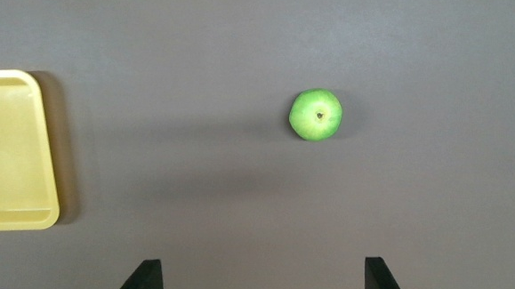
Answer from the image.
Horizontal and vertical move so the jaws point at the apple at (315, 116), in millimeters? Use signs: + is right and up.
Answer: (55, 54)
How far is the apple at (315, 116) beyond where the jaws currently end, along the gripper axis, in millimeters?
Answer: 342
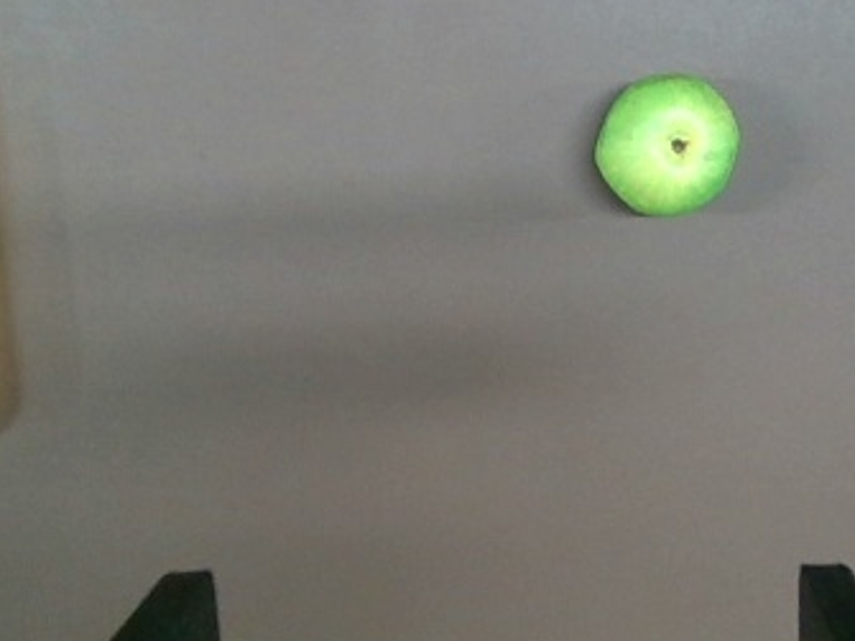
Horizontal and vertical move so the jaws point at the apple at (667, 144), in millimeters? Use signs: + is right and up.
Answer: (64, 60)
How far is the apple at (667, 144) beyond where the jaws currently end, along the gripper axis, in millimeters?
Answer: 376
